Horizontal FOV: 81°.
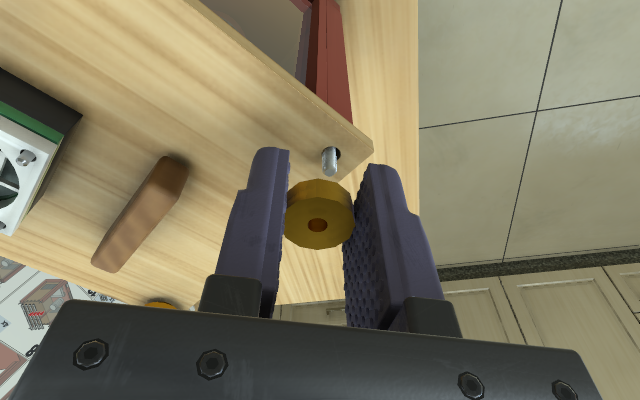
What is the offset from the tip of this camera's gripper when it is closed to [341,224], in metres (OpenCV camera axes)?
(0.008, 0.008, -0.008)

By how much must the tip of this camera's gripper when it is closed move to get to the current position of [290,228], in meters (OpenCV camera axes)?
(-0.009, 0.010, -0.006)

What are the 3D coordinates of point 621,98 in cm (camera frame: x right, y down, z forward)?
(101.8, -34.3, 126.9)

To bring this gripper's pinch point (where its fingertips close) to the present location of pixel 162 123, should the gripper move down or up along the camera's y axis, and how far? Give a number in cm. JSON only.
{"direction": "up", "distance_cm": 3.1}

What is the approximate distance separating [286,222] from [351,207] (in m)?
0.022

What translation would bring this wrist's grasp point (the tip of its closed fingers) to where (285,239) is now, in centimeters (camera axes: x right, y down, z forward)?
(-4.9, 5.7, 40.5)

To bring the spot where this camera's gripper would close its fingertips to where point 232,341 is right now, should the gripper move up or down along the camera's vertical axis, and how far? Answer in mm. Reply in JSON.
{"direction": "down", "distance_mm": 24}

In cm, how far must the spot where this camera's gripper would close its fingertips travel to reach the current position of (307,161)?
3.9

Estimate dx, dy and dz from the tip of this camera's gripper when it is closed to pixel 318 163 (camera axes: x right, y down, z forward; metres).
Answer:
(0.000, -0.016, 0.036)

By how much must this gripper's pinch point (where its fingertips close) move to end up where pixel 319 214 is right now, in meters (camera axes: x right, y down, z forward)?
(0.000, 0.005, -0.011)

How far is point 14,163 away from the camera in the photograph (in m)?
0.136

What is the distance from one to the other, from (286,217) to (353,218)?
2.2 centimetres

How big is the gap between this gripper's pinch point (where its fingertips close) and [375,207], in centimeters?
3.1

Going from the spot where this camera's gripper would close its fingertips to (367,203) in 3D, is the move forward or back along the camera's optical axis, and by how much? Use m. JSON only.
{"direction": "back", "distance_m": 0.019}

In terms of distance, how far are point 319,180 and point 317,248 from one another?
25 millimetres

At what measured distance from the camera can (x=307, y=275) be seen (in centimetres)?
59.4

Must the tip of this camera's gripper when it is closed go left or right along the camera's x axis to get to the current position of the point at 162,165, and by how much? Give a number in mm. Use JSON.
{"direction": "left", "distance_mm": 66}

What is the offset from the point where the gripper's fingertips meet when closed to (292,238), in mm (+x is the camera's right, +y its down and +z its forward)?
(-9, 14, -3)

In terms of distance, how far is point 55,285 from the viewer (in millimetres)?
444

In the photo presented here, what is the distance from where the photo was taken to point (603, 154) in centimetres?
142.2
